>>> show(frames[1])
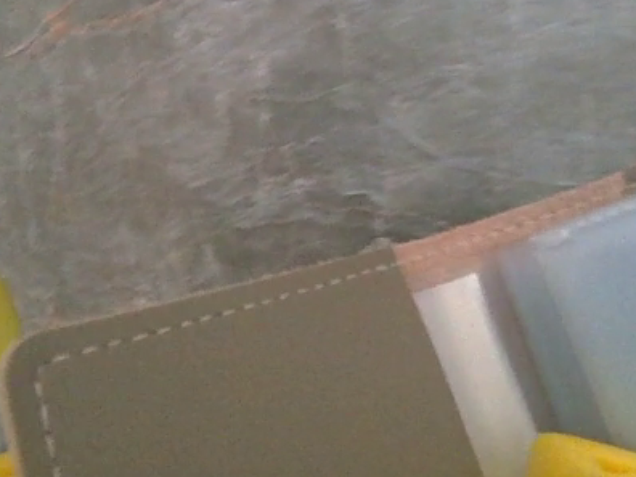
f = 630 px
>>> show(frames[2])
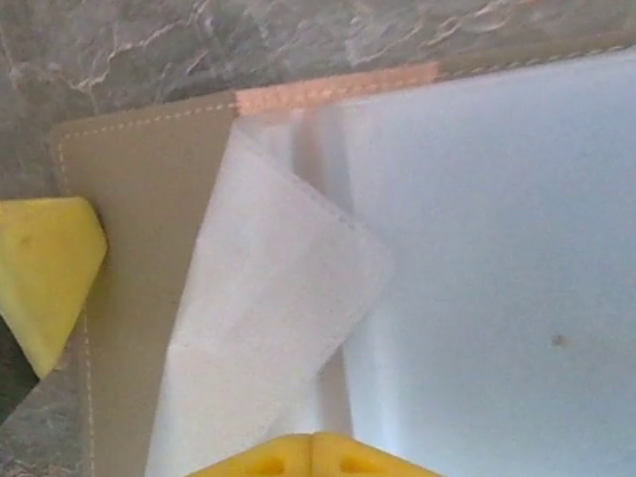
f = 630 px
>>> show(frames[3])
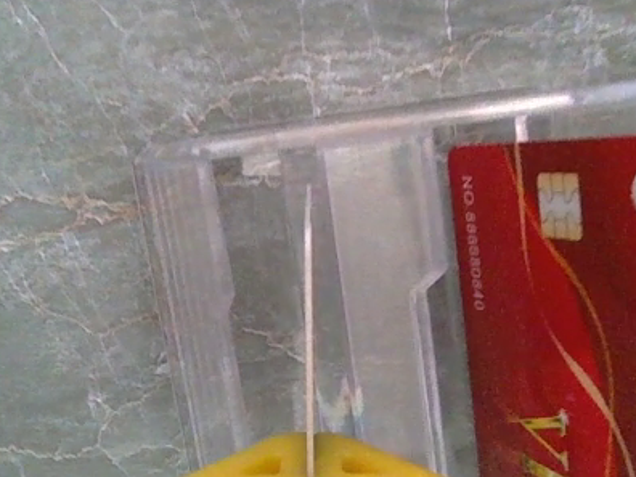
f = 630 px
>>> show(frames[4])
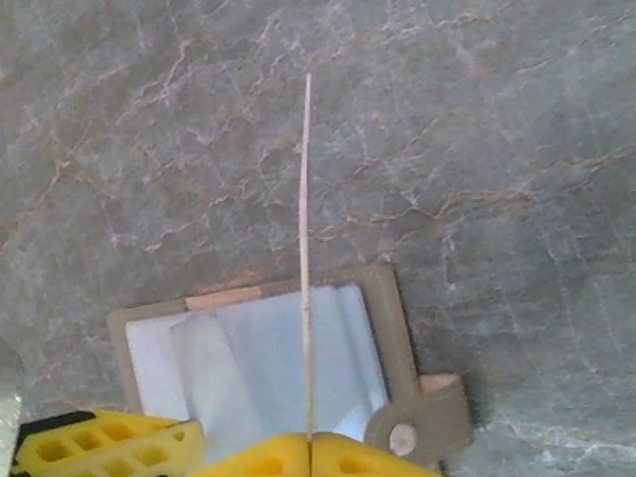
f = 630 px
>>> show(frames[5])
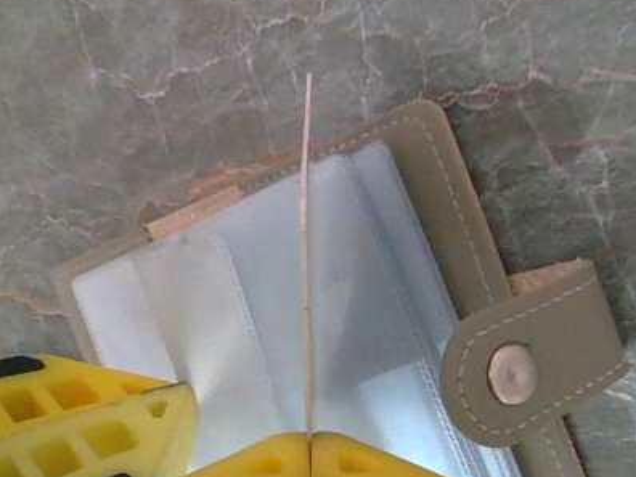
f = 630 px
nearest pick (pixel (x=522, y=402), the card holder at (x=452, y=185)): Pixel (x=522, y=402).
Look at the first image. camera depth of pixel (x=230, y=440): 6.6 cm.
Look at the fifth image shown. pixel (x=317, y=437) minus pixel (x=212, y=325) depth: -6.3 cm.
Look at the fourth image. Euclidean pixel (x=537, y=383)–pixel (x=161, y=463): 11.9 cm.
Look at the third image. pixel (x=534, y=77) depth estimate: 14.3 cm.
